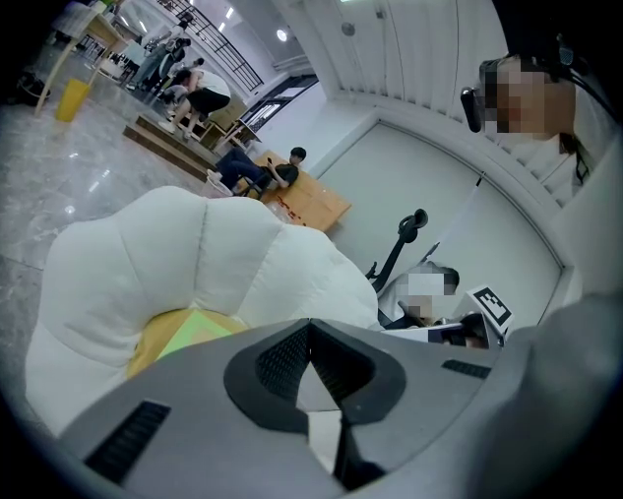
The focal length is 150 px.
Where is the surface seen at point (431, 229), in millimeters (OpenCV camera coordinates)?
(1439, -232, 1495)

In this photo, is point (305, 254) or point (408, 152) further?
point (408, 152)

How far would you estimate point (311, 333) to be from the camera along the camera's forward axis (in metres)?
0.10

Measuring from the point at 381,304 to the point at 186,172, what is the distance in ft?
7.99

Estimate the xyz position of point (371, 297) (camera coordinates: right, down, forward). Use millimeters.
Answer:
(201, 162, 465)

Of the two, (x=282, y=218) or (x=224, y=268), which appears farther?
(x=282, y=218)

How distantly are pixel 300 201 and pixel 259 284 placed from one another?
1541 mm

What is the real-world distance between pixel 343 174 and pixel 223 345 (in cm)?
238.1

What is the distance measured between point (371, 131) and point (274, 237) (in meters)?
2.83

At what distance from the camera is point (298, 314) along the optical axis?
414 mm

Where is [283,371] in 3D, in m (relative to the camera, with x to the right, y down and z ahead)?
(-0.016, 0.073, 0.073)

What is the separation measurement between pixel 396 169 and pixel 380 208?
663mm

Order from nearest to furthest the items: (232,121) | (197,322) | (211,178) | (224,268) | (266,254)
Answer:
1. (197,322)
2. (224,268)
3. (266,254)
4. (211,178)
5. (232,121)

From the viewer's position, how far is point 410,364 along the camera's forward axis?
0.162 feet

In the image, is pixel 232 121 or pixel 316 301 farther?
pixel 232 121

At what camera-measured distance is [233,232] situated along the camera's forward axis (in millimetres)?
360

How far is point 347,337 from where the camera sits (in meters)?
0.08

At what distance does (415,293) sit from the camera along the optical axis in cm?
81.5

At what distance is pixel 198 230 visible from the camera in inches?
12.05

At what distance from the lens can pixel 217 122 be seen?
6.087 feet

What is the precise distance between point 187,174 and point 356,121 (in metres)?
2.63

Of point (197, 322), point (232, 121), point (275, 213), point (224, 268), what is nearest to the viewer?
point (197, 322)

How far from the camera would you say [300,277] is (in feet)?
1.40
